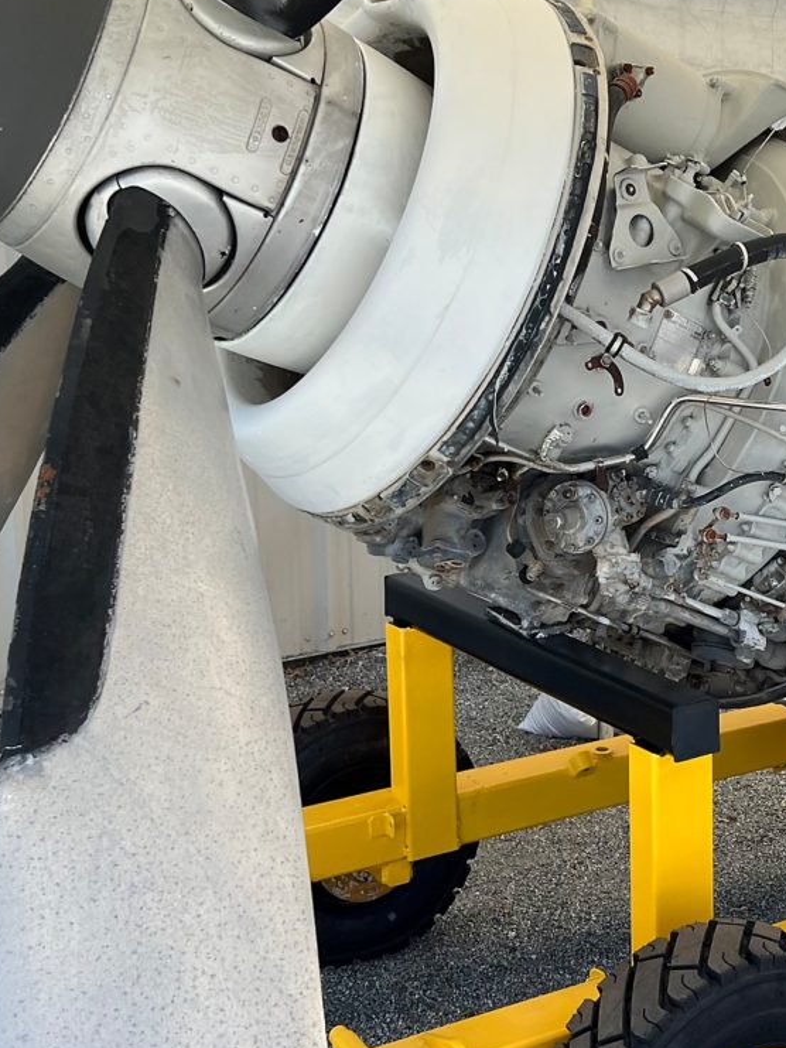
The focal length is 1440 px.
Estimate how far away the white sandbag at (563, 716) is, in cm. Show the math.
Edge pixels: (532, 703), (606, 737)
Actual size ~ 24.0 cm
Size in pixels = sqrt((606 - 532)**2 + (737 - 703)**2) = 81 px
Depth = focal length * actual size / size in pixels = 1440 * 24.0 / 81 = 426.7 cm
